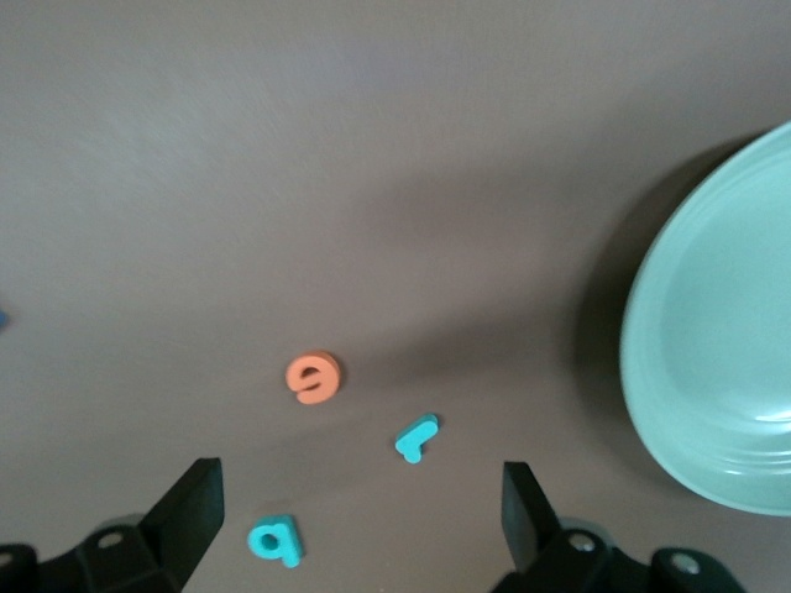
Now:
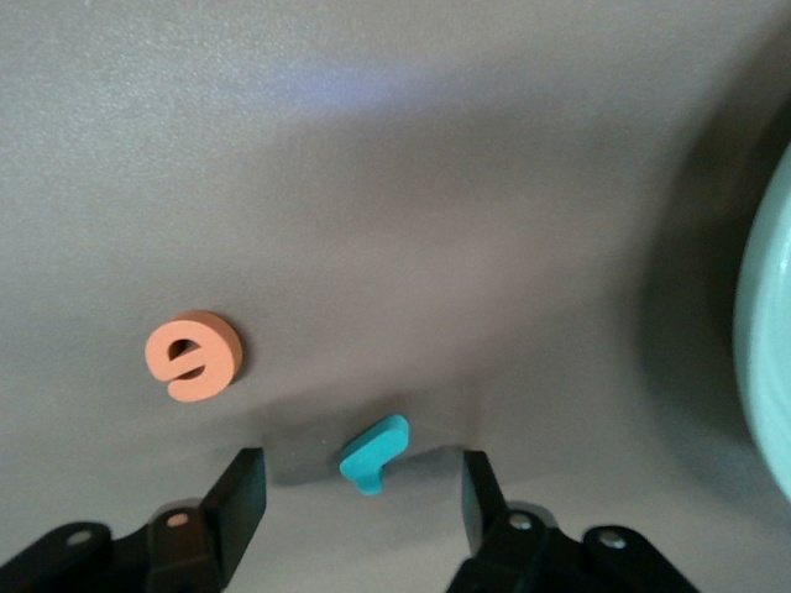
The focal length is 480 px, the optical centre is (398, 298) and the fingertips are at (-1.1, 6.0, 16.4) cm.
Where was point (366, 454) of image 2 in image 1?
[412, 437]
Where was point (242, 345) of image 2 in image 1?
[342, 370]
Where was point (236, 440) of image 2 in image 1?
[334, 428]
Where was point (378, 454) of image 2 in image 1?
[419, 437]
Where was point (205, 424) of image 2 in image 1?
[317, 417]
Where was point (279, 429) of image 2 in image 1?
[360, 420]
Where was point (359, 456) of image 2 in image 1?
[407, 438]
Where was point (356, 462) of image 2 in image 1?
[405, 442]
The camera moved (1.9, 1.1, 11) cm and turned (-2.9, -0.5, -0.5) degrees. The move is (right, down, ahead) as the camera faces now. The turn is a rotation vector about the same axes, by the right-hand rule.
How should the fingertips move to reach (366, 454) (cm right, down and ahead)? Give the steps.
In image 1: (412, 437)
Lens distortion: small
Corrected for the turn = (412, 437) rotated by (2.9, 0.5, 0.5) degrees = (415, 411)
Shift in x = 415 - 366 = 49 px
Pixels from centre = 415 - 398 = 17 px
Depth = (focal length · move right - pixels from centre · move ahead) / shift = (480 · 1.9 - 17 · 11) / 49 = (912 - 187) / 49 = 725 / 49 = 14.8 cm
Right of the camera = (x - centre x) · depth / focal length = (366 - 398) · 14.8 / 480 = -1.0 cm
Down from the camera = (y - centre y) · depth / focal length = (454 - 298) · 14.8 / 480 = 4.8 cm
Offset = (right, down, depth) - fingertips = (-1.0, 4.8, 14.8) - (-1.1, 6.0, 16.4) = (0.1, -1.2, -1.6) cm
Would the fingertips close on that exact spot? maybe
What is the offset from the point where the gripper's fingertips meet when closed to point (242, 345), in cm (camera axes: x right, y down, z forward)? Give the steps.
In image 1: (342, 370)
Lens distortion: small
Corrected for the turn = (342, 370) rotated by (2.9, 0.5, 0.5) degrees = (346, 345)
Shift in x = 346 - 242 = 104 px
Pixels from centre = 346 - 398 = -52 px
Depth = (focal length · move right - pixels from centre · move ahead) / shift = (480 · 1.9 - (-52) · 11) / 104 = (912 - (-572)) / 104 = 1484 / 104 = 14.3 cm
Right of the camera = (x - centre x) · depth / focal length = (242 - 398) · 14.3 / 480 = -4.6 cm
Down from the camera = (y - centre y) · depth / focal length = (345 - 298) · 14.3 / 480 = 1.4 cm
Offset = (right, down, depth) - fingertips = (-4.6, 1.4, 14.3) - (-1.1, 6.0, 16.4) = (-3.5, -4.6, -2.1) cm
Would the fingertips close on that exact spot? no
